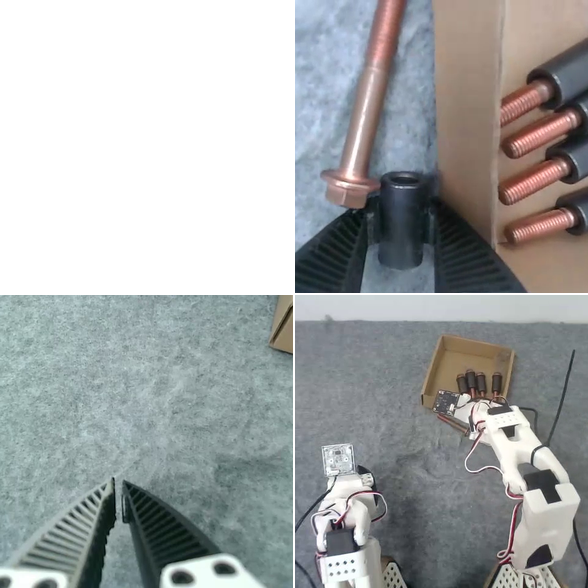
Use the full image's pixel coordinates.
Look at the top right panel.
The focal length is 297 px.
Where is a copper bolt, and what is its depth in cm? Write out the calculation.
Pixel: (366, 112)
Edge pixels: (346, 206), (374, 15)
Apparent size = √((374 - 346)² + (206 - 15)²) = 193 px
True size ≈ 6.8 cm
Distance = focal length · true size / apparent size = 297 · 6.8 / 193 = 10.5 cm
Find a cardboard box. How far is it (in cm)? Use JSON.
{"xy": [467, 112], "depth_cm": 10.1}
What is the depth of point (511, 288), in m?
0.08
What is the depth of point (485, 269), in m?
0.09
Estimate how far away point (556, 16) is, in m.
0.13
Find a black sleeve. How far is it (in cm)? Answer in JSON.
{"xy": [403, 231], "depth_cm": 11.5}
